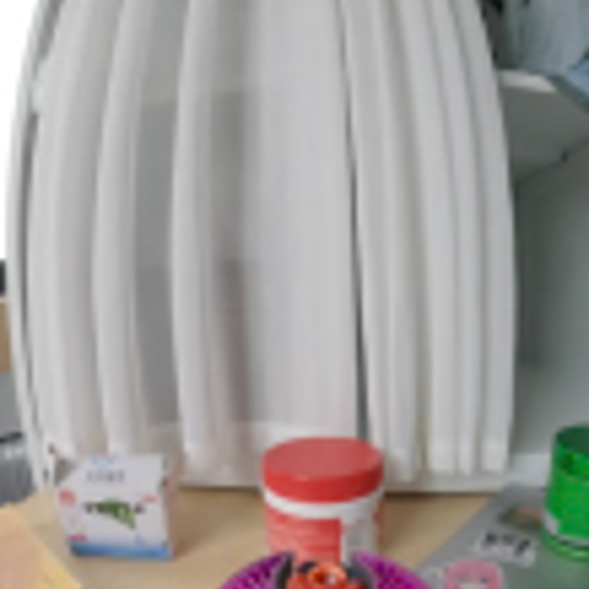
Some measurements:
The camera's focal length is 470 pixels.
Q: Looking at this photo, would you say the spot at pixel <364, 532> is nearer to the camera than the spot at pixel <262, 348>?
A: yes
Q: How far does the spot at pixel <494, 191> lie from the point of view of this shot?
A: about 0.388 m
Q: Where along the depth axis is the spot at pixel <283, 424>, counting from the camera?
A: about 0.448 m
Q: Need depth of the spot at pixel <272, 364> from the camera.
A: about 0.452 m
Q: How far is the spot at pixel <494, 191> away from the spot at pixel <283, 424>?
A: about 0.295 m
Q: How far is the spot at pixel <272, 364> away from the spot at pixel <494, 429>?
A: about 0.218 m
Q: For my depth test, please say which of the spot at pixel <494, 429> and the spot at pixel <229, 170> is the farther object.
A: the spot at pixel <229, 170>
